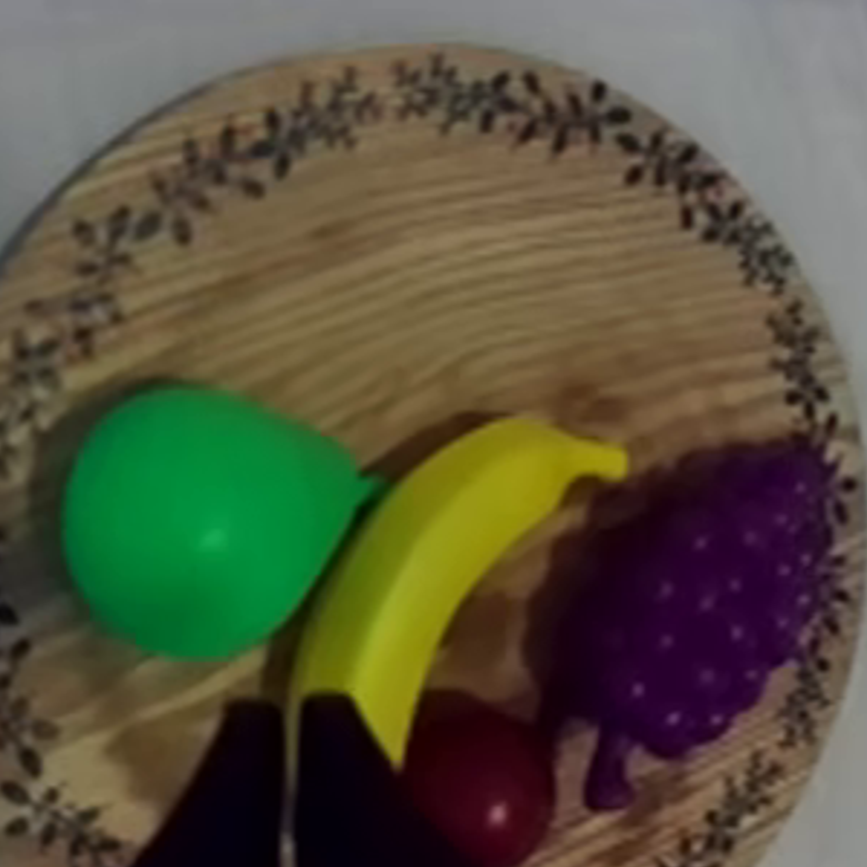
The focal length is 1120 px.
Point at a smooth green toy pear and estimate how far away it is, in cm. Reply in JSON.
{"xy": [218, 492], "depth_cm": 27.0}
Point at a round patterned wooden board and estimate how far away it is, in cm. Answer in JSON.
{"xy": [406, 241], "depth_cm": 33.0}
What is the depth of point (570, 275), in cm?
34.5
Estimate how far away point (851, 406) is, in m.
0.37
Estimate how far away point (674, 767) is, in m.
0.37
